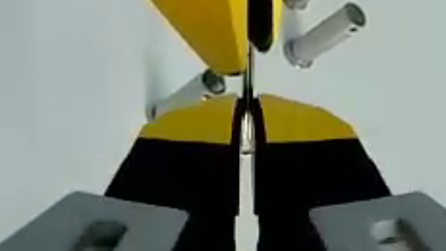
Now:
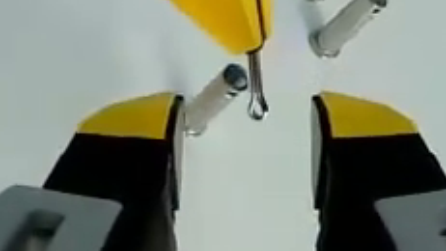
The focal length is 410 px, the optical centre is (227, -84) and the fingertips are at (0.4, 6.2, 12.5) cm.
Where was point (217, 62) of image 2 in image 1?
[194, 66]
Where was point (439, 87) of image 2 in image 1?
[404, 108]
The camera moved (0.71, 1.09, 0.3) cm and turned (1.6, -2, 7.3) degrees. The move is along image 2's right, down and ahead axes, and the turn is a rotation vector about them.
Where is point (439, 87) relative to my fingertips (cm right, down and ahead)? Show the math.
Same point in image 1: (404, 108)
Lens distortion: too large to triangulate
Depth ≈ 30.2 cm
Right of the camera ≈ 18.6 cm
Down from the camera ≈ 15.0 cm
Offset = (right, down, depth) - fingertips = (18.6, 15.0, 30.2) - (0.4, 6.2, 12.5) = (18.2, 8.8, 17.7) cm
If I closed now, would that point be between the fingertips? no
